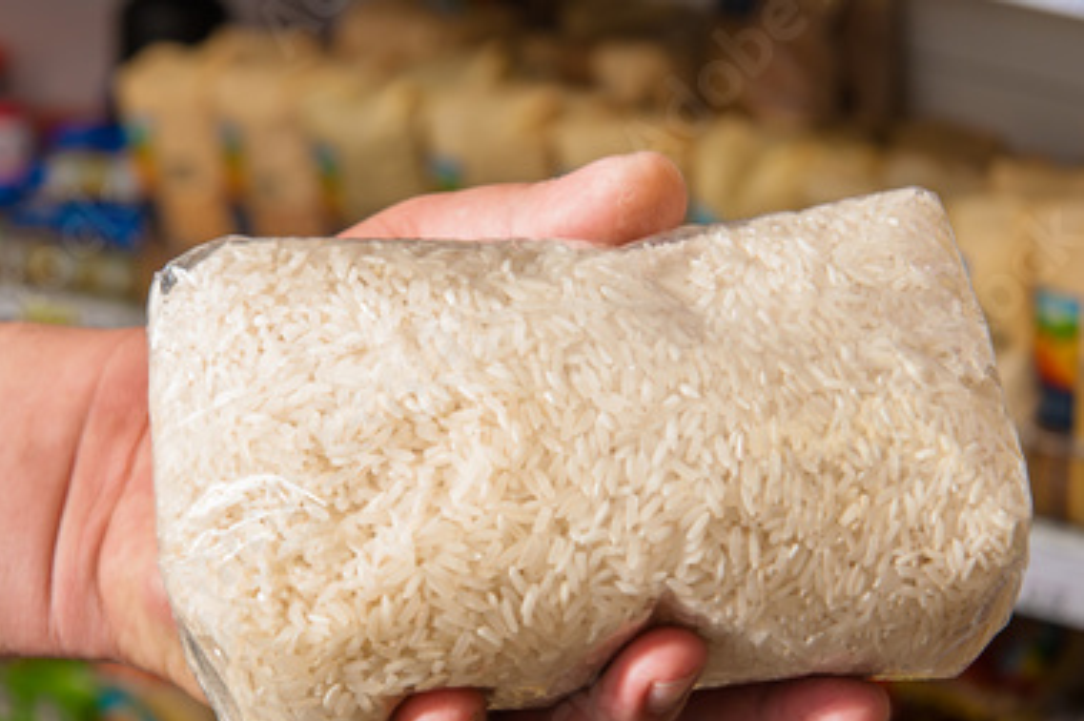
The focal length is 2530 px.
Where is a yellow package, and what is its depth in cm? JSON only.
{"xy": [270, 141], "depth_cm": 163.9}
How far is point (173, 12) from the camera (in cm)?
183.6
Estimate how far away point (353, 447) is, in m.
1.007
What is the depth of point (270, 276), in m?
1.033
